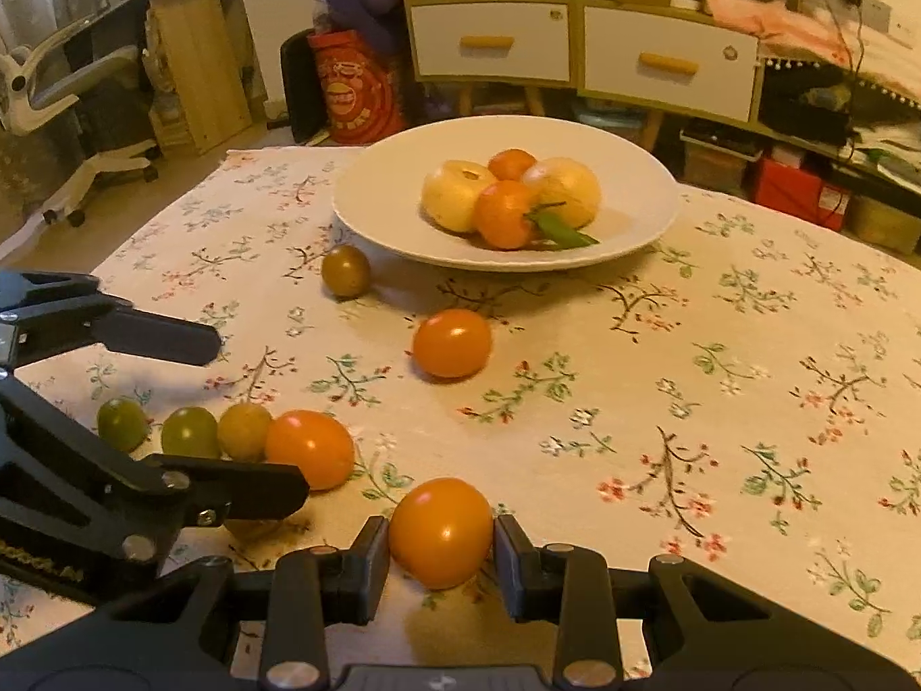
> Would the orange fruit make it through a 6 cm-wide passage? Yes or no?
Yes
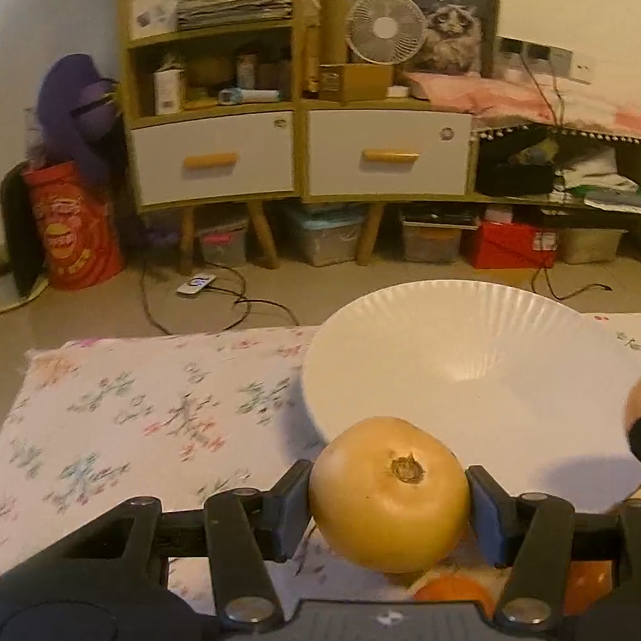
> Would the large yellow fruit make it through a 2 cm-wide passage? Yes or no?
No
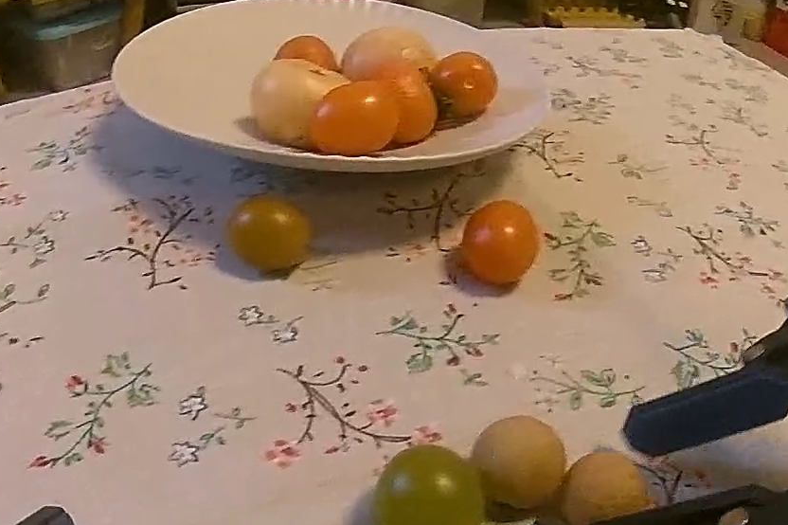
> Would the olive fruit at x=268, y=232 make it through a 6 cm-wide passage? Yes or no?
Yes
